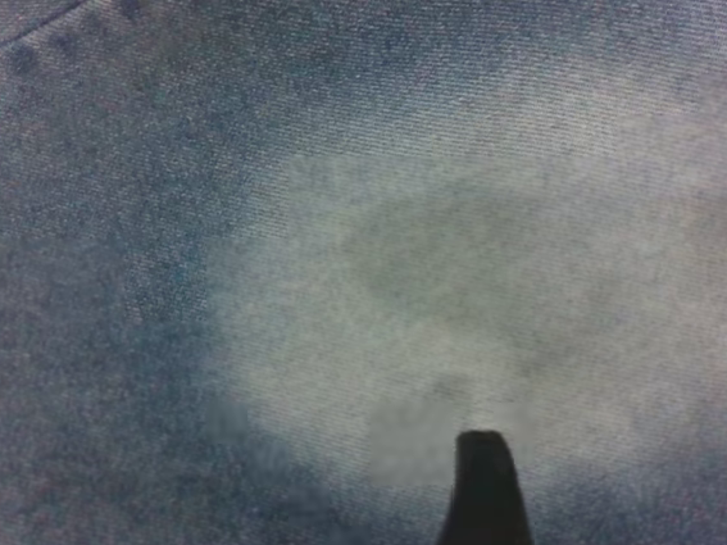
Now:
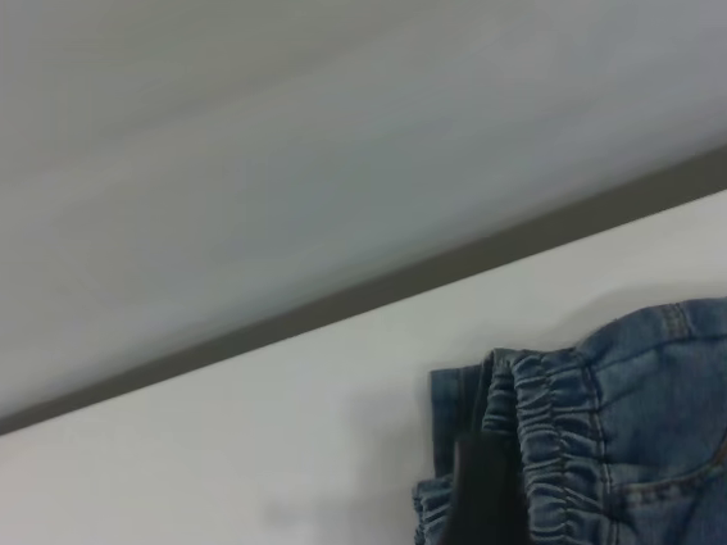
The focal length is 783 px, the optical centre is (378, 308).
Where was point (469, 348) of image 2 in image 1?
out of view
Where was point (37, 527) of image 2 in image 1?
out of view
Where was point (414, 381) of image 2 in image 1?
out of view
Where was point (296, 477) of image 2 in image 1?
out of view
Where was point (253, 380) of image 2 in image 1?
out of view
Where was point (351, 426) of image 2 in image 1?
out of view
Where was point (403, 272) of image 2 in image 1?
out of view
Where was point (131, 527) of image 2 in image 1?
out of view
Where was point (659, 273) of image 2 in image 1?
out of view
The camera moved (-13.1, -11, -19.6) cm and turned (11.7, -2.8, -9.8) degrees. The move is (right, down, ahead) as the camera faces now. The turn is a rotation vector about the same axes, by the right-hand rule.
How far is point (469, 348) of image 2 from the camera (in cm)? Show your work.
In image 1: out of view, so can't triangulate
Depth by eye ≈ 43.0 cm
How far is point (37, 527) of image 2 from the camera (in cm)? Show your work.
In image 1: out of view, so can't triangulate
Depth by eye ≈ 42.4 cm
